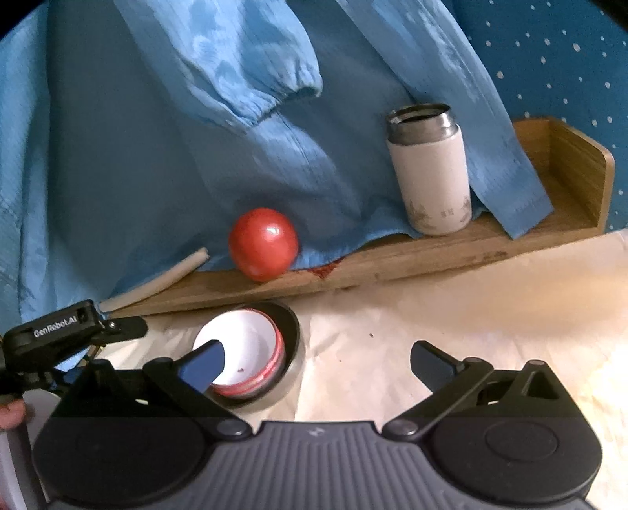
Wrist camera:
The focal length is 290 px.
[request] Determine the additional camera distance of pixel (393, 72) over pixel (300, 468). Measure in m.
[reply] 0.156 m
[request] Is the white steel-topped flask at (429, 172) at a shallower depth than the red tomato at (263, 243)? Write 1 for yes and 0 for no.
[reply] 1
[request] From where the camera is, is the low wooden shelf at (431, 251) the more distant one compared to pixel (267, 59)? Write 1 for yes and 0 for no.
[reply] 1
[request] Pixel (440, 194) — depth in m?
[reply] 0.223 m
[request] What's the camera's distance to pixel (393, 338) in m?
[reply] 0.272 m
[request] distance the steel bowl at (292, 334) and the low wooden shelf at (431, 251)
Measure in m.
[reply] 0.147 m
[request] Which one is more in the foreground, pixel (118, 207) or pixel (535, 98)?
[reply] pixel (535, 98)
